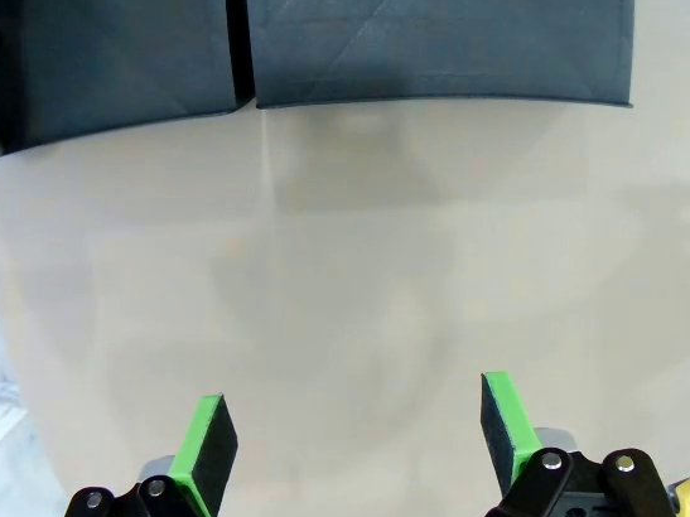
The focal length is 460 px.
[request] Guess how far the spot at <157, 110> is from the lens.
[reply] 0.221 m
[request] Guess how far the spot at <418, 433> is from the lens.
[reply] 0.341 m
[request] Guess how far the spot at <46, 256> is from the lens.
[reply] 0.301 m
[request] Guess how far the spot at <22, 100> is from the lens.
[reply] 0.213 m
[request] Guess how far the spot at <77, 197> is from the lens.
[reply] 0.291 m
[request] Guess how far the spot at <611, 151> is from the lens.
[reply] 0.290 m
